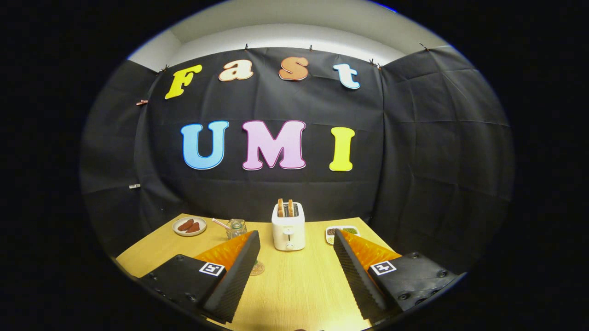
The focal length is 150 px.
Q: Would you say the coaster located at (257, 268) sits under 30 cm away from the camera?
A: no
Q: Pick the nearer of the cup located at (236, 228) and point (411, 167).
A: cup located at (236, 228)
Q: distance camera point (275, 66)
I need it in centimeters. A rough figure will do. Digits only.
A: 76
Q: Figure out the depth difference between point (402, 245) and the closer toaster located at (289, 226)
I need it in centimeters. A rough figure will do. Digits only.
A: 21
Q: Which one is closer to the lens, point (398, 168) or point (295, 226), in this image?
A: point (295, 226)
Q: Not the pixel distance, the real one: how far is the toaster located at (289, 226) from the coaster located at (257, 268)? I need it in centimeters. A rough figure will do. Digits only.
A: 21
Q: From this vantage point, how far off is point (337, 167)? I need it in centimeters. A rough figure will do. Digits only.
A: 88
